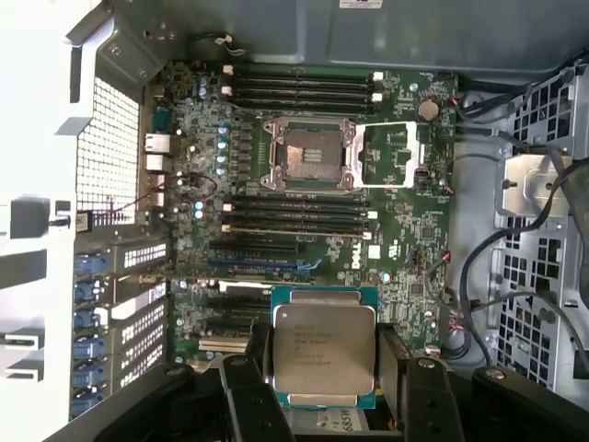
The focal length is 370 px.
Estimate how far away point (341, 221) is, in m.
0.372
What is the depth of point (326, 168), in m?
0.370
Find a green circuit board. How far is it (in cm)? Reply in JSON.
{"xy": [244, 234], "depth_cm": 37.4}
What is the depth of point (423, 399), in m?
0.091
